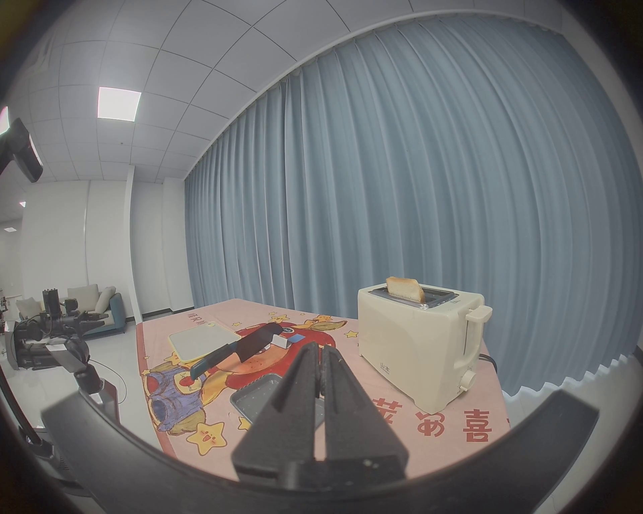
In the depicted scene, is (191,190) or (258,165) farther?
(191,190)

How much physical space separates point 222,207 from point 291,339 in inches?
82.89

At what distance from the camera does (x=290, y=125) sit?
4.191 feet

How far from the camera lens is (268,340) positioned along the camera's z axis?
440mm

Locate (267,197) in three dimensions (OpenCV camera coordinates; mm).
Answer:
(-487, -531, 1486)

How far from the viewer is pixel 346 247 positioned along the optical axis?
1.110 m

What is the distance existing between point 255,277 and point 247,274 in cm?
15.2

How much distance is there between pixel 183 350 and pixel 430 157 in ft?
4.425

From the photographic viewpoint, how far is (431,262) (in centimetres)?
84.9

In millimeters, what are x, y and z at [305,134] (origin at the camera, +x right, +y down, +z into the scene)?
(-122, -970, 1199)

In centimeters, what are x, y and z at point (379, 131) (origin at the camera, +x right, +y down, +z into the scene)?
(37.2, -79.9, 92.5)

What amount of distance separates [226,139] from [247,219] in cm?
140.6

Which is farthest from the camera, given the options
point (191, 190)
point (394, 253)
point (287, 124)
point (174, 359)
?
point (191, 190)

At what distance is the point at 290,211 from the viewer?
4.332 feet

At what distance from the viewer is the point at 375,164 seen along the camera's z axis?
3.215ft

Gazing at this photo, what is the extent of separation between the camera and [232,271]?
6.311 feet

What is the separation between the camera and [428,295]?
0.842ft

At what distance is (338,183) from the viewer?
110.8cm

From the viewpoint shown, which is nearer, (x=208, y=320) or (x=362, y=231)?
(x=208, y=320)

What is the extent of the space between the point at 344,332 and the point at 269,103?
2195 mm

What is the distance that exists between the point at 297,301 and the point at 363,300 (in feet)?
3.428

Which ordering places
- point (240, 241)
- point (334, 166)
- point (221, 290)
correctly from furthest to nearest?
point (221, 290), point (240, 241), point (334, 166)
